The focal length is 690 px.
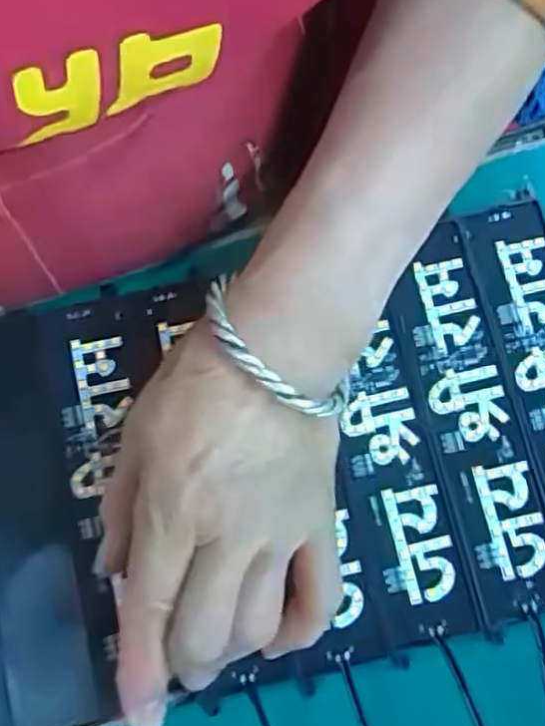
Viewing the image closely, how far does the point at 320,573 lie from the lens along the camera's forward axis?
257 mm

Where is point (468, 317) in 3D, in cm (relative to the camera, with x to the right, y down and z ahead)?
(8.7, -2.0, 30.4)

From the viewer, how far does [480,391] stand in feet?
0.974

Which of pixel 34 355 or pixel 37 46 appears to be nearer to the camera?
pixel 37 46

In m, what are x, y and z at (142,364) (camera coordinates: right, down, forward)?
(-0.057, 0.001, 0.301)

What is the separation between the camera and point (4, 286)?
10.95 inches

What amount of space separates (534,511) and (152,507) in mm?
158

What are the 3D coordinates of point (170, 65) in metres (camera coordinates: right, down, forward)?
(-0.031, -0.090, 0.211)

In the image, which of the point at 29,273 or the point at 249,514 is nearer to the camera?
the point at 249,514

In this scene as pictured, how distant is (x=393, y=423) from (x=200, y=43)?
167 mm

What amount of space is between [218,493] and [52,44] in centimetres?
14.4

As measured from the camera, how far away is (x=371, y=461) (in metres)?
0.292

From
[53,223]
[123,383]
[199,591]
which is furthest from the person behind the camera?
[123,383]

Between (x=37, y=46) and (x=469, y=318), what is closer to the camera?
(x=37, y=46)

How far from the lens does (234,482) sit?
0.777 ft

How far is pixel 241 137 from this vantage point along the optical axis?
28.6 centimetres

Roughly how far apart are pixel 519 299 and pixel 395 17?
128 millimetres

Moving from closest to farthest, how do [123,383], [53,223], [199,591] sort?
[199,591], [53,223], [123,383]

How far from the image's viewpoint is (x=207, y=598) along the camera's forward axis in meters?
0.235

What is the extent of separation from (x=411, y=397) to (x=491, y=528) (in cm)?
6.3

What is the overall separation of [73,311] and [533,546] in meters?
0.221

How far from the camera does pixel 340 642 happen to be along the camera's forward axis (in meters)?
0.277

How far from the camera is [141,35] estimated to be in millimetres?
194
